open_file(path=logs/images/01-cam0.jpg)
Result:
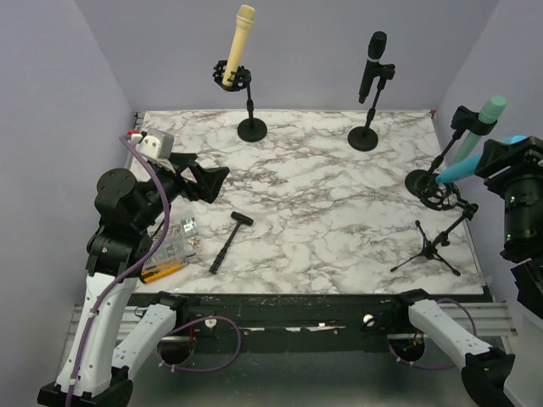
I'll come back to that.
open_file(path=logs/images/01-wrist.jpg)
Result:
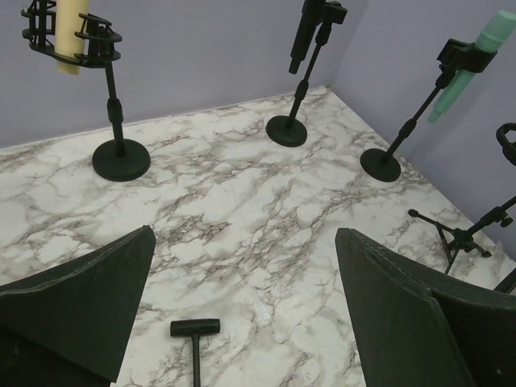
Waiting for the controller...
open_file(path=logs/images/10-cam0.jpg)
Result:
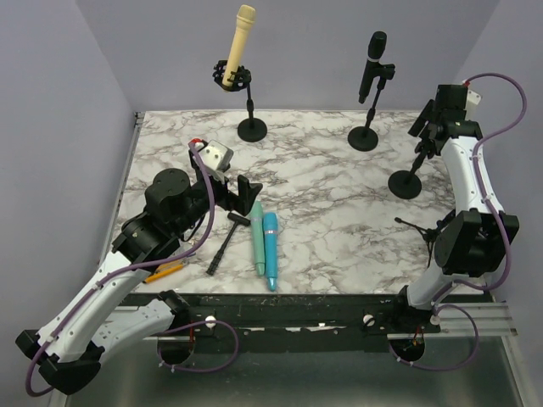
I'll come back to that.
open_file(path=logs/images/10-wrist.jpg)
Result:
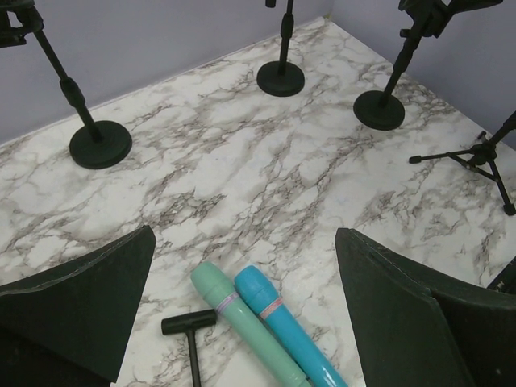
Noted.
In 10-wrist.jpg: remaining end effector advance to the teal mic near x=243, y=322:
6 centimetres
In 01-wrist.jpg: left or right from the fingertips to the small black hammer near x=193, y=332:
left
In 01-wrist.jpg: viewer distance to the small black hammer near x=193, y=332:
46 centimetres
